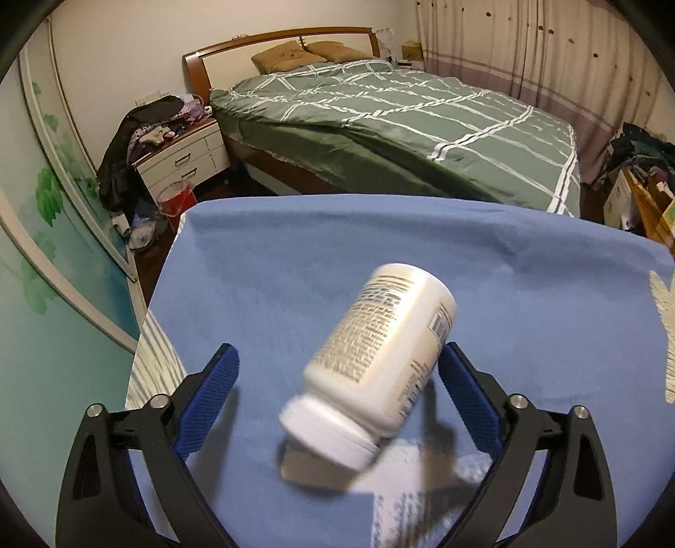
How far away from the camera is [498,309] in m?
0.136

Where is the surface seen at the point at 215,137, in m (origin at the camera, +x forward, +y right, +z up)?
(1.349, -0.757, 0.898)

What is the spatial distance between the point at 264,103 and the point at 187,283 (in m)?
1.290

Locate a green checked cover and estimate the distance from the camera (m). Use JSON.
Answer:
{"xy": [401, 127], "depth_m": 0.723}

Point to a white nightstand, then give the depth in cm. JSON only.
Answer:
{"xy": [182, 156], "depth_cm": 125.8}

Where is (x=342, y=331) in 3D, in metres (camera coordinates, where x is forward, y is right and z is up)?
(0.098, 0.003, -0.020)

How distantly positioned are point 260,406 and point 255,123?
130.3 cm

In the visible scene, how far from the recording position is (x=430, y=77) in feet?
4.728

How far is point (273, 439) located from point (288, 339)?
0.180 ft

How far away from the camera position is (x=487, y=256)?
153mm

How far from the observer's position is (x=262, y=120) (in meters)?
1.017

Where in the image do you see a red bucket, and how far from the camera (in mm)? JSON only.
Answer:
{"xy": [175, 198], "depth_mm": 1210}

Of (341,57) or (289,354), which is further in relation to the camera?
(341,57)

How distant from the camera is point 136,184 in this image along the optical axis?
117.6cm

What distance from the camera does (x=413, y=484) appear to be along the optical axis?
0.288ft

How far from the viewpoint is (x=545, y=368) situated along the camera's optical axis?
11.0 cm

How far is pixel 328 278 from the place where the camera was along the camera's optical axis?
6.07 inches

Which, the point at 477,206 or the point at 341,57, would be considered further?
the point at 341,57

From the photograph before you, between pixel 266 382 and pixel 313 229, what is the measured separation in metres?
0.097

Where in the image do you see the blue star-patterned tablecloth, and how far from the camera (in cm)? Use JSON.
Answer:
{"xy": [274, 274], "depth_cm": 15.7}

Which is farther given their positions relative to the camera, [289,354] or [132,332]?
[132,332]

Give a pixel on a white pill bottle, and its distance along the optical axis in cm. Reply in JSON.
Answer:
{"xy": [380, 358], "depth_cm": 8.5}
